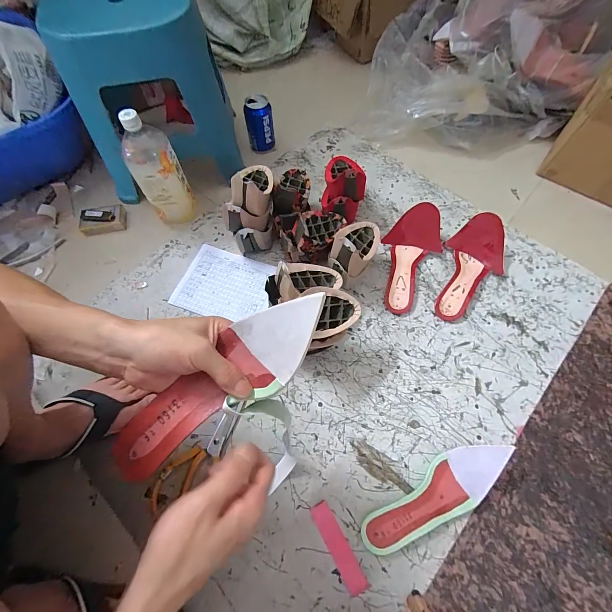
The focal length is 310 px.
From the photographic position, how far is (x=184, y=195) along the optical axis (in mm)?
670

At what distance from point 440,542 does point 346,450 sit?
0.177 meters

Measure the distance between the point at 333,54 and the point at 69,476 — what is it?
1.271 meters

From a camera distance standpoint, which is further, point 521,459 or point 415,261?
point 415,261

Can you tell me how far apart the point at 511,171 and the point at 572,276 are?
303 mm

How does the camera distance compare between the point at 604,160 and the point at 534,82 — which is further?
the point at 534,82

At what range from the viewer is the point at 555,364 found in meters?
0.563

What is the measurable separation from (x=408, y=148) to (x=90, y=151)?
2.492ft

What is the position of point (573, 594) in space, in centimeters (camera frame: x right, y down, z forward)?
(36.3, 39.2, 42.6)

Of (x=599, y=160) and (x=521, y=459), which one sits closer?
(x=521, y=459)

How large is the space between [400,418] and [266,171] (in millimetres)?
526

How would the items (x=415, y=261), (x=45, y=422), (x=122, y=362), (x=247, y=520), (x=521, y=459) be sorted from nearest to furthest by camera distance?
(x=247, y=520) < (x=122, y=362) < (x=45, y=422) < (x=521, y=459) < (x=415, y=261)

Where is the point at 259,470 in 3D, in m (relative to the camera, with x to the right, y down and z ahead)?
(-0.041, 0.146, 0.278)

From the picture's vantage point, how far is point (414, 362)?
57.0 cm

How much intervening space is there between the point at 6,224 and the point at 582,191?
52.83 inches

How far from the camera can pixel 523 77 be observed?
0.743 m

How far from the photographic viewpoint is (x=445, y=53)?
2.661 feet

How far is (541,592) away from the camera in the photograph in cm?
42.8

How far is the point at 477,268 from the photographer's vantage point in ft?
2.124

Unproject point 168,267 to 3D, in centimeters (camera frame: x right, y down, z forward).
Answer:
(-29.4, -8.1, 67.0)

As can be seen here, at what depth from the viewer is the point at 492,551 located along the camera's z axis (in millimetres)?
448

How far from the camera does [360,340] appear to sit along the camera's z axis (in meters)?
0.590

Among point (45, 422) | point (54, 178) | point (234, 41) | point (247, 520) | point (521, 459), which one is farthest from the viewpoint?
point (234, 41)
